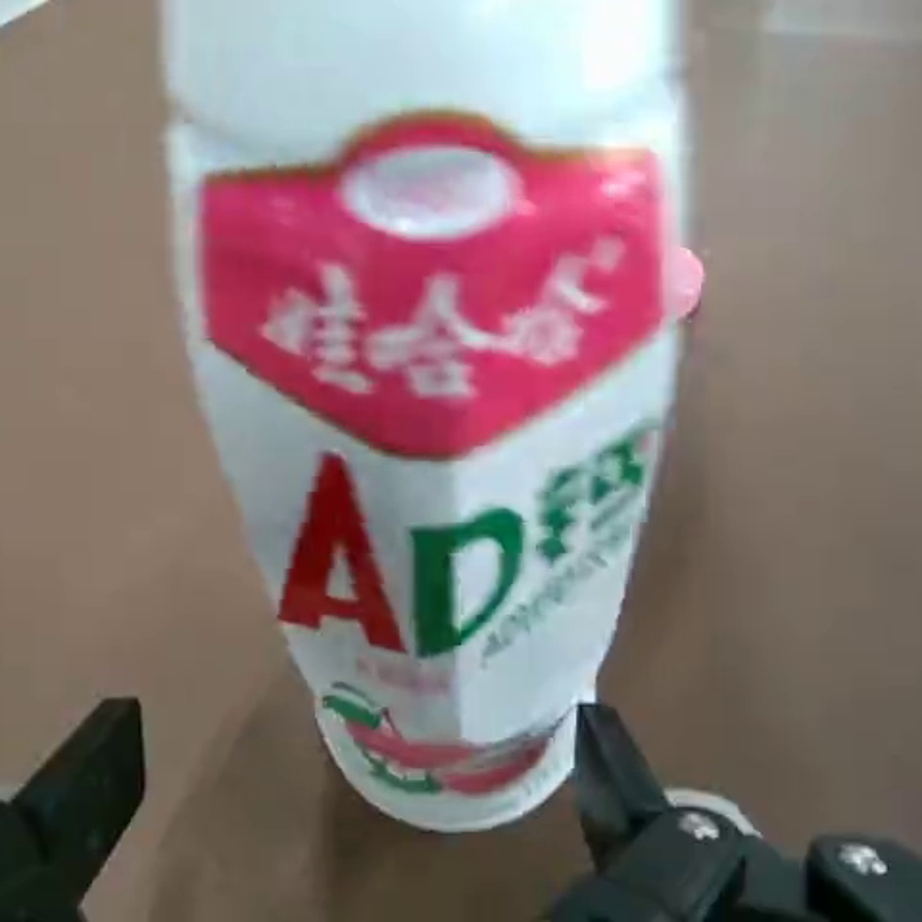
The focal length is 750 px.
range to the bottle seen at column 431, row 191 (millimetres): 70
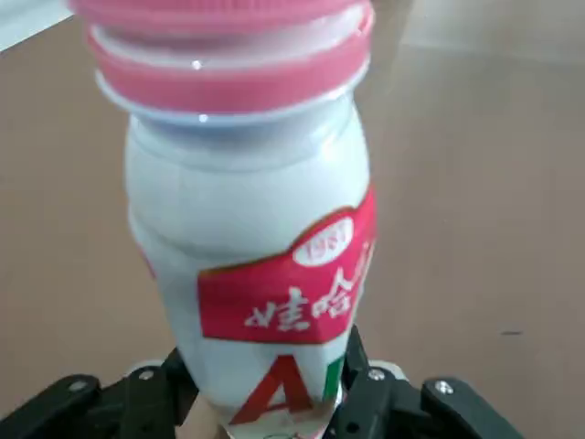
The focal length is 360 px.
range to the pink cap seen at column 197, row 17 (millimetres): 43
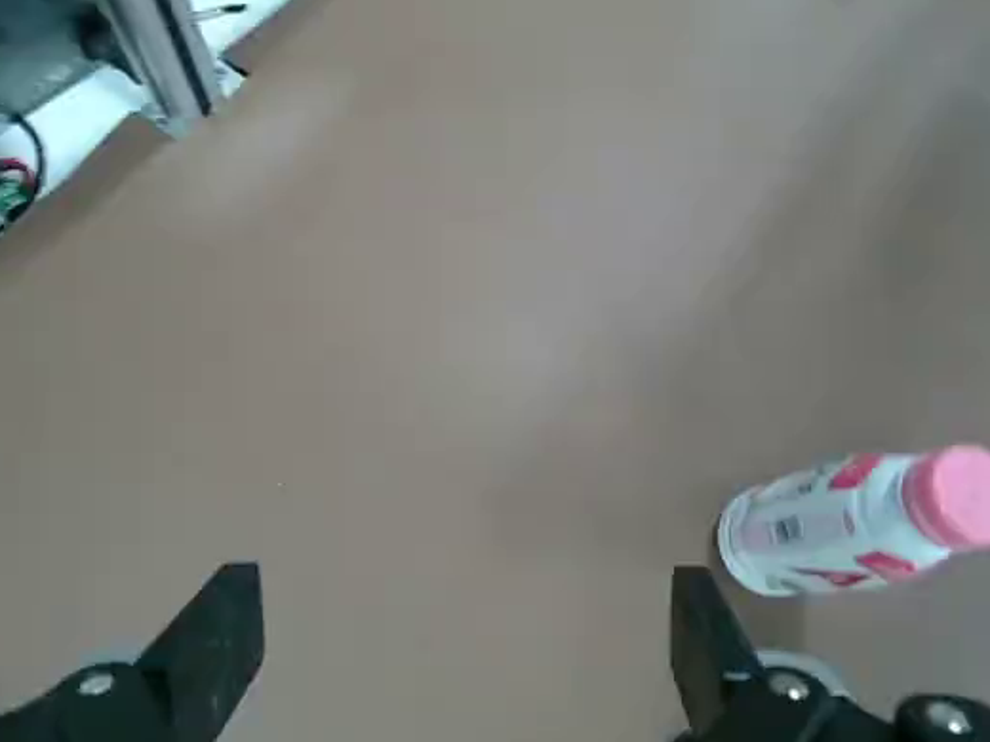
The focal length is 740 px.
range to the bottle (millimetres): 333
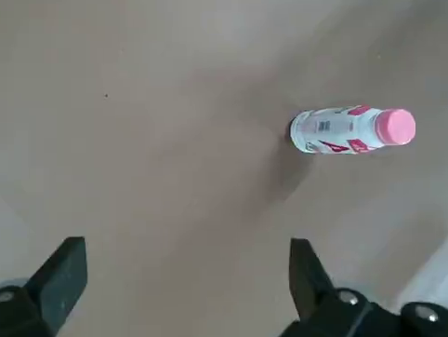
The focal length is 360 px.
range to the pink cap (millimetres): 395
